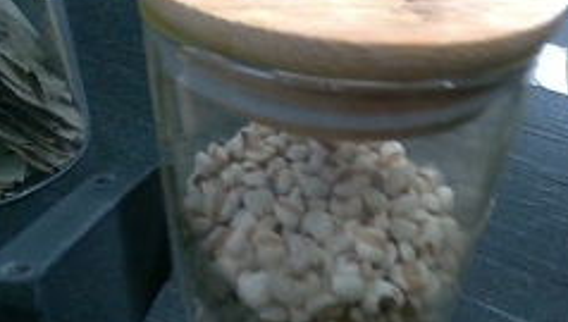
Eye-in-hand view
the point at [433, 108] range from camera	65 mm
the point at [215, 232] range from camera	88 mm
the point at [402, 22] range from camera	62 mm
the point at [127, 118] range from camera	191 mm
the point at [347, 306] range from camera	87 mm
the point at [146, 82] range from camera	210 mm
